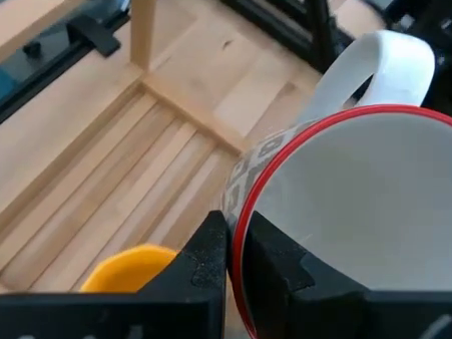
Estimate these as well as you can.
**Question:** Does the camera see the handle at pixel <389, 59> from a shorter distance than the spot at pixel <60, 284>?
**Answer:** Yes

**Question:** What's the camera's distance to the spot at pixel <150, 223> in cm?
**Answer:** 30.1 cm

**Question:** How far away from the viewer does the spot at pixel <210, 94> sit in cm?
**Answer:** 37.8 cm

